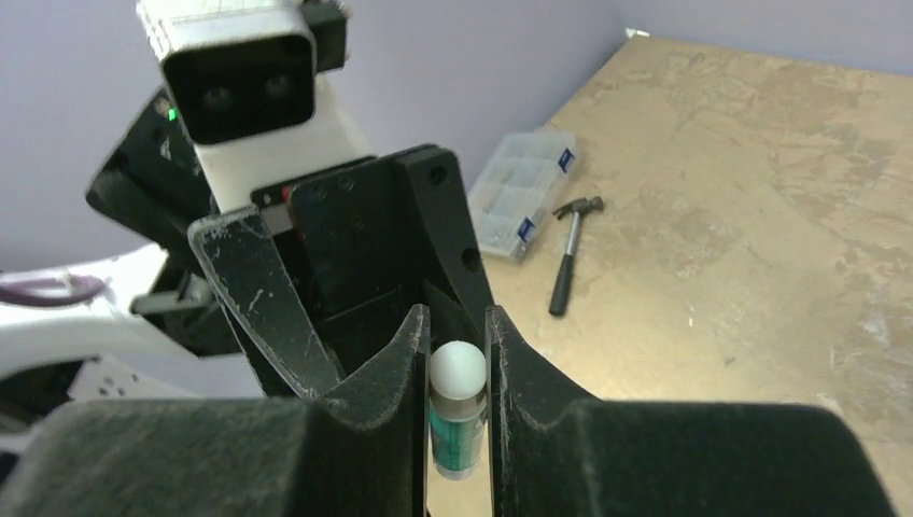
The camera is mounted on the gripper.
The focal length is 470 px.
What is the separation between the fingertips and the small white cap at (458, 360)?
0.017 metres

